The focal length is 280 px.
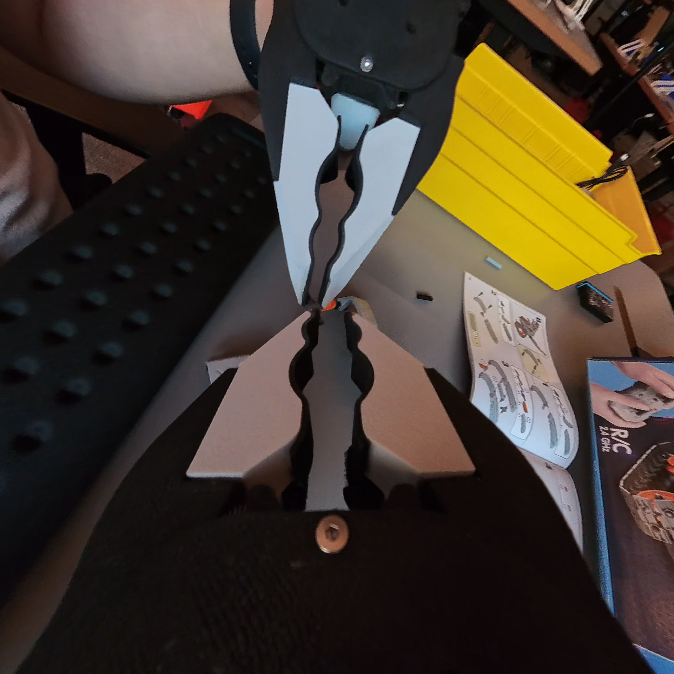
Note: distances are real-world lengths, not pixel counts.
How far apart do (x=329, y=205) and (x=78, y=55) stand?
0.22m

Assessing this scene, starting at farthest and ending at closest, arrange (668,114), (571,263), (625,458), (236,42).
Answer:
(668,114) > (571,263) > (625,458) > (236,42)

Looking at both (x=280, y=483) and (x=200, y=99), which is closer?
(x=280, y=483)

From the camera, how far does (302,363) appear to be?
101 millimetres

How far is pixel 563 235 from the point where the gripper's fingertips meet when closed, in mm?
336

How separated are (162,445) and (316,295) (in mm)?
182

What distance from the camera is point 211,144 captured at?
230 mm

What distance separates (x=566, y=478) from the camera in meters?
0.25

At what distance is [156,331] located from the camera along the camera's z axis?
159 mm

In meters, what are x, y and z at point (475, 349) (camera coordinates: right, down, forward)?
(0.130, 0.011, 0.266)

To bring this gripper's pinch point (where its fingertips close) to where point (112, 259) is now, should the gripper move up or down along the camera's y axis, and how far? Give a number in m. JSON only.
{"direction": "up", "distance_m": 0.032}

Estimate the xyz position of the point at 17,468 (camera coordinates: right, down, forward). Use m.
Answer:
(-0.132, 0.055, 0.117)

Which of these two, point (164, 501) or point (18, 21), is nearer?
point (164, 501)

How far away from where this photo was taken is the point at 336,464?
187 mm

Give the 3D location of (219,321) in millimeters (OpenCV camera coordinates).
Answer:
(-81, -11, 196)

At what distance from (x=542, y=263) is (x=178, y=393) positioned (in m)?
0.44

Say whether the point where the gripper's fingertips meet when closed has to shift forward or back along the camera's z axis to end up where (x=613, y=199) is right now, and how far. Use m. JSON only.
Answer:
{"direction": "forward", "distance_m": 0.247}

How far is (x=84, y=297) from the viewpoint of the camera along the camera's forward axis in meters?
0.15

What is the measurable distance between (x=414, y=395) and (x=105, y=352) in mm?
155

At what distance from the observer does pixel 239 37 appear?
18.9 cm

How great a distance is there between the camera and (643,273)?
1.823 feet

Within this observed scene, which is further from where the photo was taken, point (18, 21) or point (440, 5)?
point (18, 21)

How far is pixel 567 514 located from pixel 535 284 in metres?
0.28

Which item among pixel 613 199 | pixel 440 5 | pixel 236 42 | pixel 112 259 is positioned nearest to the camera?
pixel 440 5

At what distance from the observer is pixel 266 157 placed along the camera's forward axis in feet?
0.82

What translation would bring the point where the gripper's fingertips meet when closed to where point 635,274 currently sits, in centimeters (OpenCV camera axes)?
(57.2, -10.7, 38.7)

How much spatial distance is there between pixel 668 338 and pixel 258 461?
706mm
